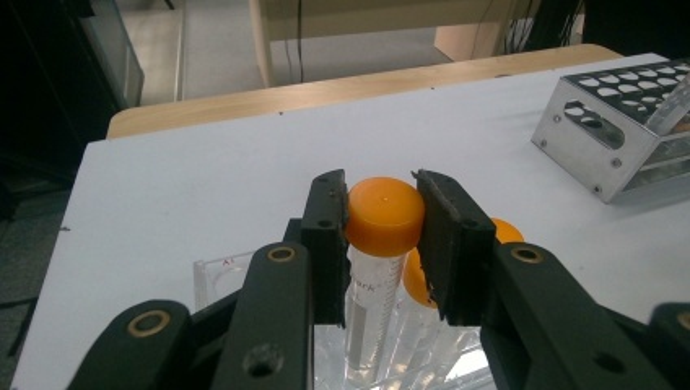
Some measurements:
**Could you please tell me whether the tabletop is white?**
Yes, it is white.

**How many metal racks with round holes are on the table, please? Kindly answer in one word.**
One

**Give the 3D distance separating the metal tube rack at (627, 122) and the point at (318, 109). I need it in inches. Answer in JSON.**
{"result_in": 11.5}

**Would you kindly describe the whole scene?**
A black two-fingered gripper is closed around the orange cap of a clear plastic tube, with other orange-capped tubes just behind it. They are above a white tabletop, where a metal rack with round holes stands to the right. Wooden furniture and a grey floor can be seen in the background.

